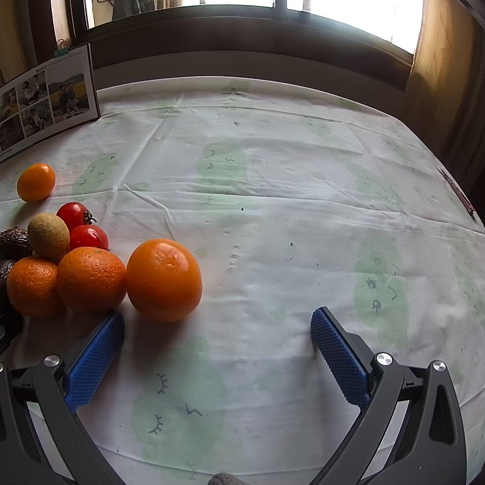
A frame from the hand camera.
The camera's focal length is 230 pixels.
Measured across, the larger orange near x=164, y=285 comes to 1.4in.
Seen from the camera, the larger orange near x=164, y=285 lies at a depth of 3.8in.
